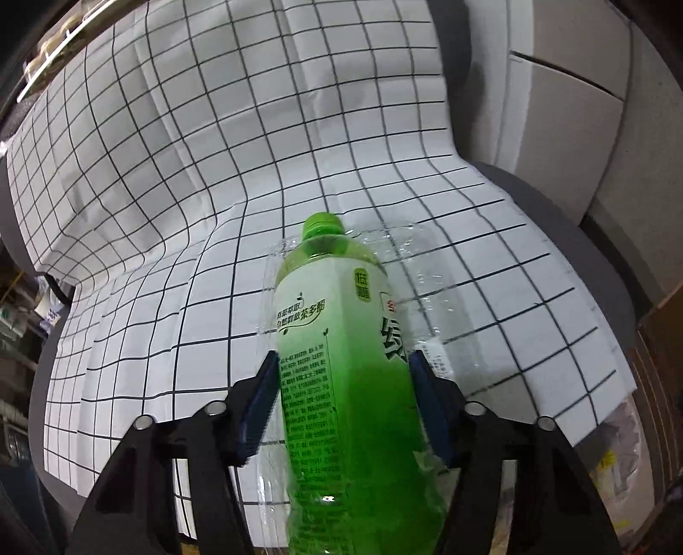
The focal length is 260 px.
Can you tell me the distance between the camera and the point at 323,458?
0.259ft

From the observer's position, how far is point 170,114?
19.5cm

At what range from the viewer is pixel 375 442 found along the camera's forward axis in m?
0.081

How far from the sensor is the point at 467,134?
434 mm

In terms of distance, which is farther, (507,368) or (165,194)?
(165,194)

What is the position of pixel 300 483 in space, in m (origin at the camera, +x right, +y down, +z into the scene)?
(-0.016, 0.071, 0.077)

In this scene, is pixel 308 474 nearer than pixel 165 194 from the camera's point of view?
Yes

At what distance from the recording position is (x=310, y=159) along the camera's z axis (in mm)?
294

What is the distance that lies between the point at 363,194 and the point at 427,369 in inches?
8.71

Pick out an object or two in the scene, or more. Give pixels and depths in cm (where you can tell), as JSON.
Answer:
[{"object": "crumpled clear plastic container", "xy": [410, 273]}, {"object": "green tea bottle", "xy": [342, 363], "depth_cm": 9.6}, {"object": "checked cloth", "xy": [179, 179], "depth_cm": 26.0}]

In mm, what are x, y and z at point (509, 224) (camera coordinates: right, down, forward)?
(154, -62, 206)

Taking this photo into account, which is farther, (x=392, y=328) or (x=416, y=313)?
(x=416, y=313)

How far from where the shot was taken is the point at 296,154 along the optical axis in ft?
0.938

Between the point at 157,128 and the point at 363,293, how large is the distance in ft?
0.984

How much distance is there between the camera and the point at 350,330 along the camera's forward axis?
10.4 cm

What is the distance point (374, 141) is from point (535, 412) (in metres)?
0.323

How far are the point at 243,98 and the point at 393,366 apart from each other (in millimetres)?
298

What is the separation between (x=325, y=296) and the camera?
0.114 meters
